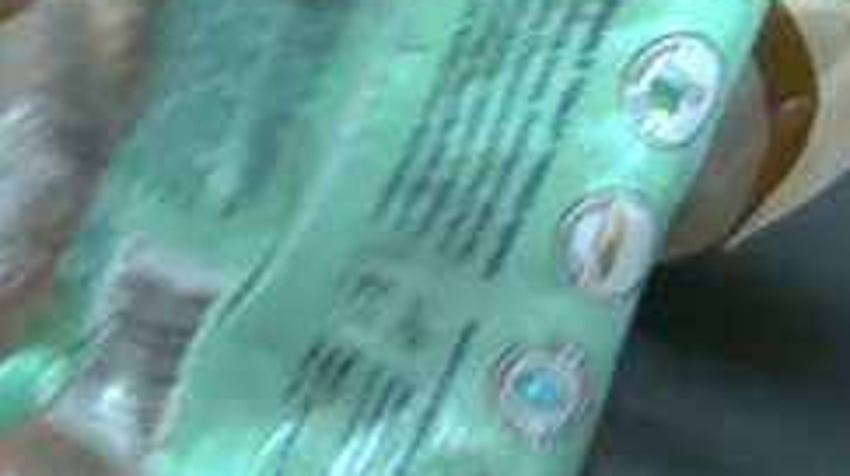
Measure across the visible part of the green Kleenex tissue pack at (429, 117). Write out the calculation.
Physical span ≈ 6.6 cm
Endpoints: (168, 10), (669, 217)
Apparent span = sqrt((669 - 168)^2 + (217 - 10)^2) = 542 px
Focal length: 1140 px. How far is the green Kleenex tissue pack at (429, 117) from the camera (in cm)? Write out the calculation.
Distance = focal length * physical span / apparent span = 1140 * 6.6 / 542 = 13.9 cm
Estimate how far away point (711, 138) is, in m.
0.132
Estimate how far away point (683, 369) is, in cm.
17.5
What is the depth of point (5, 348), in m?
0.154
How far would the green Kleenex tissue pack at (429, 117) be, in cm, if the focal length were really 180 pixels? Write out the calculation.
Distance = focal length * physical span / apparent span = 180 * 6.6 / 542 = 2.2 cm
